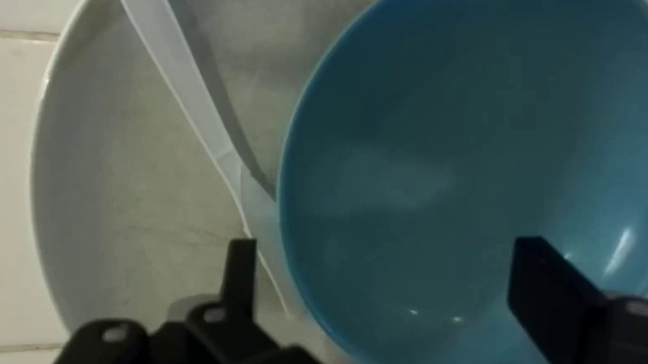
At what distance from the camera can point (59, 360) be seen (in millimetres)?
102

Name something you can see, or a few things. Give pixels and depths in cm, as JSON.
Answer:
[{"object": "bowl", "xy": [470, 139], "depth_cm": 24.0}, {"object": "white plastic utensil", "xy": [180, 61], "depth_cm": 18.4}]

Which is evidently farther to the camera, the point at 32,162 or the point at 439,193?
the point at 439,193

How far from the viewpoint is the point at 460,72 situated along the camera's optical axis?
22.6cm

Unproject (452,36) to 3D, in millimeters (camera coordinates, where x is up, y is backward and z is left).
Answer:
(49, -212, -43)

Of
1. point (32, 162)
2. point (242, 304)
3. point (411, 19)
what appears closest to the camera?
point (242, 304)

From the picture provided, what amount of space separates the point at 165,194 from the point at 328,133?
0.198ft

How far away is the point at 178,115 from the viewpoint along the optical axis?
0.667ft

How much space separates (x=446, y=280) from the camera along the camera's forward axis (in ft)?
0.795

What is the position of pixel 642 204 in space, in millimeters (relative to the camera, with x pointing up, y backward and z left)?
(-8, -225, -112)

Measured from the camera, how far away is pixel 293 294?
0.230 m

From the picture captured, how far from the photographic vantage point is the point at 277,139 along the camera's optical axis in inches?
8.68

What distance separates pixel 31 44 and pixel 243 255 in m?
0.110

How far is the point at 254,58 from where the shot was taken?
0.210 metres

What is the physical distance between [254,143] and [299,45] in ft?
0.124

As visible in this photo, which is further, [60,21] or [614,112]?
[614,112]

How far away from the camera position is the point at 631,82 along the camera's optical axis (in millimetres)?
215

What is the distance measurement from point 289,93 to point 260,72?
0.013m
